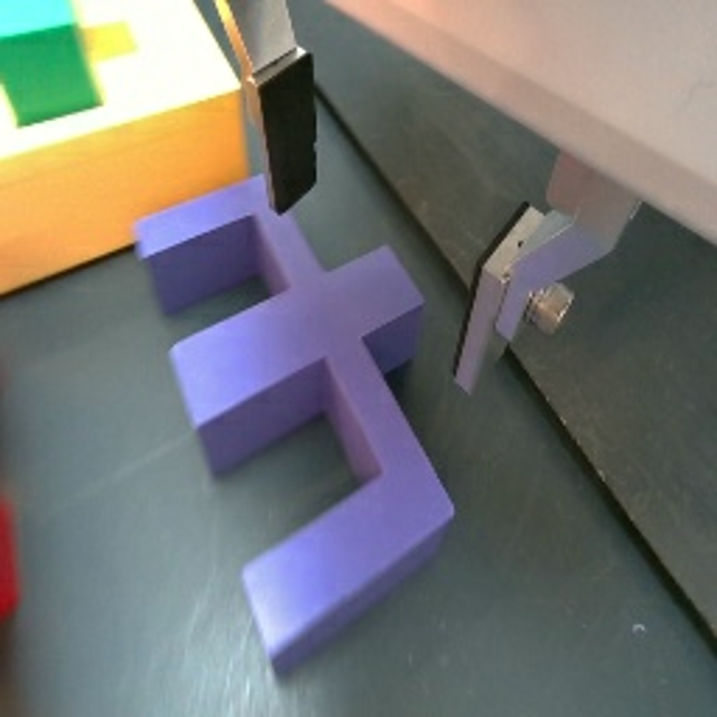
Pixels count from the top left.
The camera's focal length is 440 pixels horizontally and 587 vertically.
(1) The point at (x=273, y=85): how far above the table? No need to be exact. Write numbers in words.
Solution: Four inches.
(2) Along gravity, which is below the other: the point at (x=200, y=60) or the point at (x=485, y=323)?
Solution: The point at (x=200, y=60).
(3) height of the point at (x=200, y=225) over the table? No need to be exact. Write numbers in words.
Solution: One inch.
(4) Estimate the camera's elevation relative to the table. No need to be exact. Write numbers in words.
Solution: Six inches.
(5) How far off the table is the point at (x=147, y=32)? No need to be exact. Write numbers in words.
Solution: Two inches.
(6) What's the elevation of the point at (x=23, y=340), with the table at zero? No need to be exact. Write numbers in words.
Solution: Zero inches.
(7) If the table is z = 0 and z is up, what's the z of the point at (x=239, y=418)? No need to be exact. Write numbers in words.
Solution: One inch.
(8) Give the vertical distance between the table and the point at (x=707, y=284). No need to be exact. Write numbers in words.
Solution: Two inches.
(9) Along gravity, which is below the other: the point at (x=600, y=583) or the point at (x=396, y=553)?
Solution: The point at (x=600, y=583).
